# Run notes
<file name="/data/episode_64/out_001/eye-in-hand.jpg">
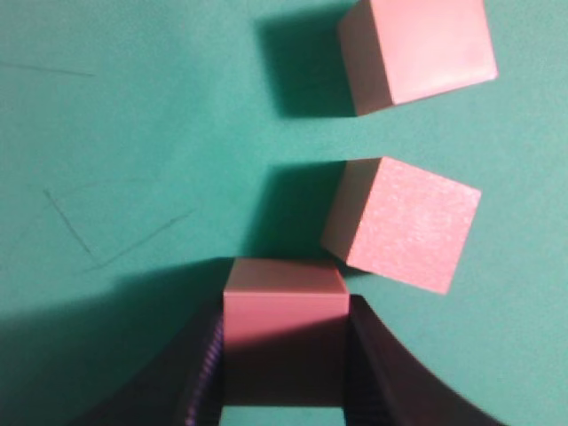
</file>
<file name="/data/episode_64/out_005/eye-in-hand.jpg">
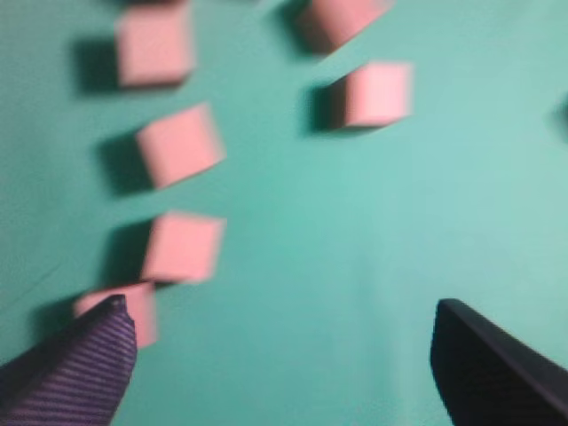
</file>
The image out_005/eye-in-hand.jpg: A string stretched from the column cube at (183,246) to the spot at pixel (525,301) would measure 30 centimetres.
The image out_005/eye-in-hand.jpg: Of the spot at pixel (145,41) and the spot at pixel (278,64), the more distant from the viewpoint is the spot at pixel (278,64).
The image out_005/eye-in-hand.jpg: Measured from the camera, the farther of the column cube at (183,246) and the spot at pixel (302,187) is the spot at pixel (302,187).
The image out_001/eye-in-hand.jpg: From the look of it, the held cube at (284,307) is 11 centimetres from the camera.
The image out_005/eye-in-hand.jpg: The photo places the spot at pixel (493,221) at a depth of 37 centimetres.
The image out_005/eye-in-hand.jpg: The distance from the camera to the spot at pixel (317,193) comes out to 31 centimetres.
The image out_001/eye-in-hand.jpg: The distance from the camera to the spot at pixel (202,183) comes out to 14 centimetres.
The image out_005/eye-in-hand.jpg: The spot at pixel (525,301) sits 38 centimetres from the camera.
